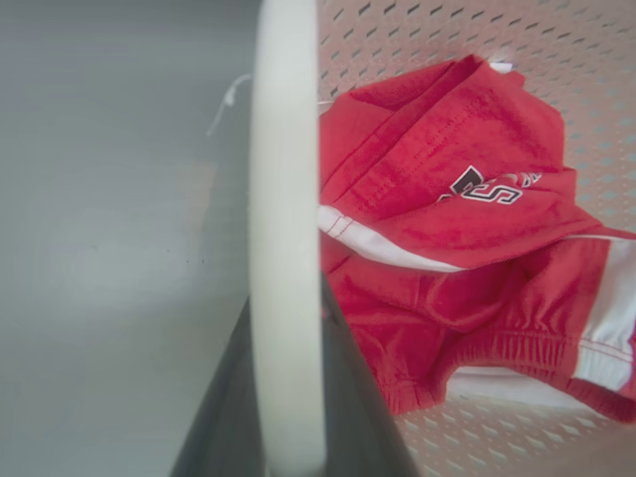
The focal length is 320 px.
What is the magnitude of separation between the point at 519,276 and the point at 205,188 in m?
0.195

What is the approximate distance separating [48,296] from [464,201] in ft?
0.835

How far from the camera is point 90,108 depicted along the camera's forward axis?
207mm

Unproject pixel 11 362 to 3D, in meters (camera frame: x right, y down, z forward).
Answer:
(-0.196, 0.079, 0.185)

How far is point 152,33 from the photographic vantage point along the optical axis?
0.721 ft

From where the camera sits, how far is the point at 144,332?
21.1 cm

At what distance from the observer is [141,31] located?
0.218 meters

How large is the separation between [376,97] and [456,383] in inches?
6.87

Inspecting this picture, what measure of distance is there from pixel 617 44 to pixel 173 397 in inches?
13.75

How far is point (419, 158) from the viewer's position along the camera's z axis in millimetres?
175

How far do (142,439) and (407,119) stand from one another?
26.5 cm

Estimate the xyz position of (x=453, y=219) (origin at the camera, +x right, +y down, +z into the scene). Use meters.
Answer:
(0.067, -0.009, 0.166)

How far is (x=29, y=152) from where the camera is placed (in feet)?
0.638

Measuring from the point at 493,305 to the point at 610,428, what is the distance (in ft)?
0.330

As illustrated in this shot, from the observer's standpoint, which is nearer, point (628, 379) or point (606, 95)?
point (628, 379)

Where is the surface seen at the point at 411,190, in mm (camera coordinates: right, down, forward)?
(50, -25, 178)

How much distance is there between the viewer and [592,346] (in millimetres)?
136

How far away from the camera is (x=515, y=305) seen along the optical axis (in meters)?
0.156

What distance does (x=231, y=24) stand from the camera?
0.236 m

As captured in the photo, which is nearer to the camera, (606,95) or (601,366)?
(601,366)

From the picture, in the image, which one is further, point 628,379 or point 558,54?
point 558,54
